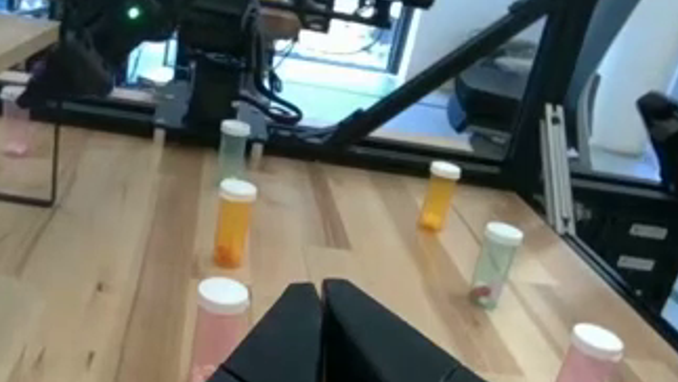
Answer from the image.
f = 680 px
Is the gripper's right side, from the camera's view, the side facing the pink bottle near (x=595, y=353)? yes
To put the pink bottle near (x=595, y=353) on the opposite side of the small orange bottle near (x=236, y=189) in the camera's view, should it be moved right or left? left
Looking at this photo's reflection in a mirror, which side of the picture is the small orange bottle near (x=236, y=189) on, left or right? right
